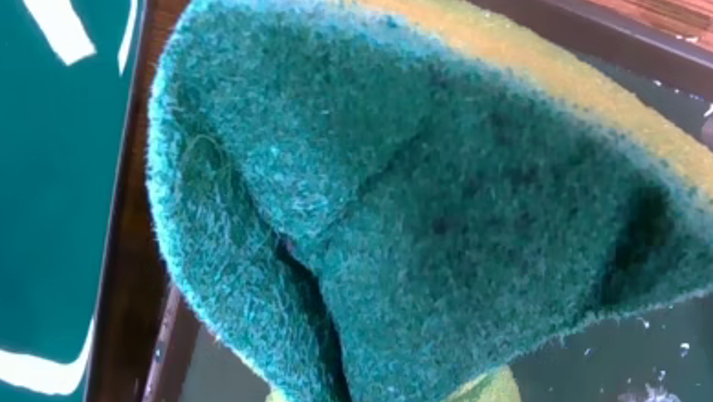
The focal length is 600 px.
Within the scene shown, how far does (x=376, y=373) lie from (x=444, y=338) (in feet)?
0.033

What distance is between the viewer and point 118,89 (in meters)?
0.208

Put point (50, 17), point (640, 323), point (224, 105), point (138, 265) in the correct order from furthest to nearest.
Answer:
point (640, 323), point (138, 265), point (50, 17), point (224, 105)

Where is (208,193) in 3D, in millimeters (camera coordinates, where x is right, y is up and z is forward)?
(-18, 1, 75)

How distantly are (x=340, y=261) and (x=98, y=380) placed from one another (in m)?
0.195

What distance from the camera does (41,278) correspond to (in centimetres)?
22.1

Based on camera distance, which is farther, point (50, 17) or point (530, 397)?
point (530, 397)

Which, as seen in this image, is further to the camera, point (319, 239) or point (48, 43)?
point (48, 43)

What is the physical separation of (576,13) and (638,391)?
167 mm

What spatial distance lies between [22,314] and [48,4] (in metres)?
0.112

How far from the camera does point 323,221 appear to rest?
0.078 meters

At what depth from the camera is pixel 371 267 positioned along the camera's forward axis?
7.7cm

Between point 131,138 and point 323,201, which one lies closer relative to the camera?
point 323,201

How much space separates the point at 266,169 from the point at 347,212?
0.011 meters

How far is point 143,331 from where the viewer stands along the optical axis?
23.1cm

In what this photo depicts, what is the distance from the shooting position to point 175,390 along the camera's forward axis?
9.27 inches

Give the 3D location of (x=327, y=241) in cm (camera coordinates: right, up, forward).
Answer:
(-0.4, -0.5, 7.8)

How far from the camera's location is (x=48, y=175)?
21.2 cm

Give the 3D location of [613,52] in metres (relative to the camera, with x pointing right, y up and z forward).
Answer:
(0.094, 0.054, 0.215)

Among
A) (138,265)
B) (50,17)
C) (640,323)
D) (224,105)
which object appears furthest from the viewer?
(640,323)

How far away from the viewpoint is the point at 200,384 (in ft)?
0.781

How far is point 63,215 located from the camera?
217mm

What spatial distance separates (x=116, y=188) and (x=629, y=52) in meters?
0.191
